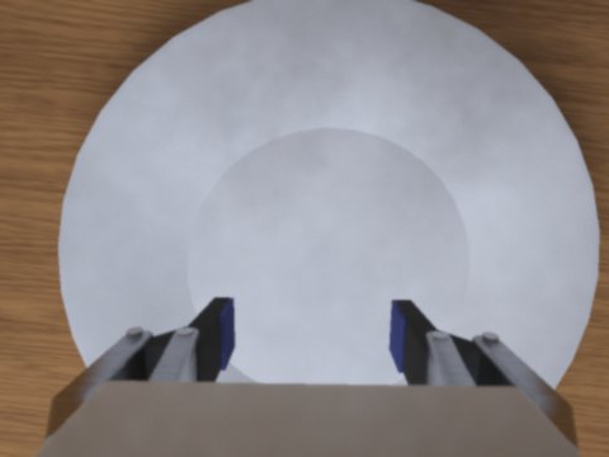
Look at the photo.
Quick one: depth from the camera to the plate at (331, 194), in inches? It's about 7.3 in away.
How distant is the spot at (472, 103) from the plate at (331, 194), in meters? 0.077 m or so.
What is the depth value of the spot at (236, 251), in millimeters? Estimated at 191 mm.
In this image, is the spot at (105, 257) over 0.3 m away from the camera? Nope
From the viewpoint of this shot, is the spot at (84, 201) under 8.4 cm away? Nope
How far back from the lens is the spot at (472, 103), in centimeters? I'd say 16.6 cm.
